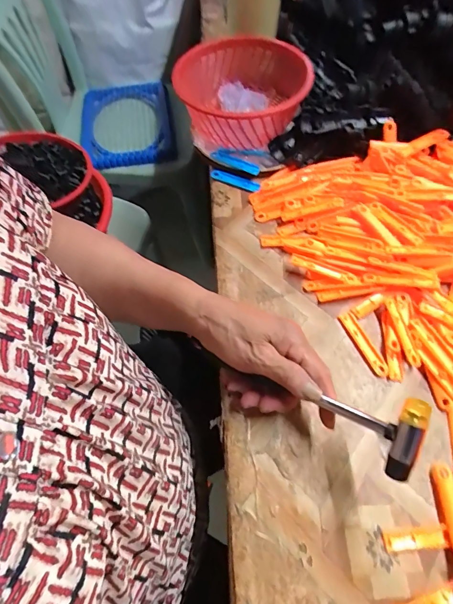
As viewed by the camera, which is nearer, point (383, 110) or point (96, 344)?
point (96, 344)

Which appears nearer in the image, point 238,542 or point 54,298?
point 54,298

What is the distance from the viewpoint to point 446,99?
0.46 m

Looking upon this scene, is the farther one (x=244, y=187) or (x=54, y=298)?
(x=244, y=187)

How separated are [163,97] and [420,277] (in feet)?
3.17

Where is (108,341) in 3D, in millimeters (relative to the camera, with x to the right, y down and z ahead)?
(-95, 32, 292)

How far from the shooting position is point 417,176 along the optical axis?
1.450ft

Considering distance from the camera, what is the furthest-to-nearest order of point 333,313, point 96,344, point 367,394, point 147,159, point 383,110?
point 147,159, point 383,110, point 333,313, point 367,394, point 96,344

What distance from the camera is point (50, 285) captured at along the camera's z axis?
24.8 centimetres

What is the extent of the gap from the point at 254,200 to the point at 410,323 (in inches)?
9.66

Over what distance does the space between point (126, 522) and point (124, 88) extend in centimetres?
117.0

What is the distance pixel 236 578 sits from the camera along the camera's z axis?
0.29 m

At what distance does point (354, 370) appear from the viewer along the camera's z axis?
1.220ft

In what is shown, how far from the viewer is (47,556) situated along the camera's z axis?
0.18m

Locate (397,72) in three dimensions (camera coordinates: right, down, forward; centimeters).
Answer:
(22.2, -29.7, 47.0)

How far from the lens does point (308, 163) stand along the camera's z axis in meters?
0.49

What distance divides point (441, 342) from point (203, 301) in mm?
246

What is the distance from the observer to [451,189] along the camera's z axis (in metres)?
0.42

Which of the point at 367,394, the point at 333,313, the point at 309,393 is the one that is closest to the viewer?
the point at 309,393

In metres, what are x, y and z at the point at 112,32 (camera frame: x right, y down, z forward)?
(-0.321, -0.756, 1.019)

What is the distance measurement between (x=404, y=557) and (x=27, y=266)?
362 mm

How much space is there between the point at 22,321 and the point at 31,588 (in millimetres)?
137

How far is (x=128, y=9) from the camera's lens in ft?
3.27
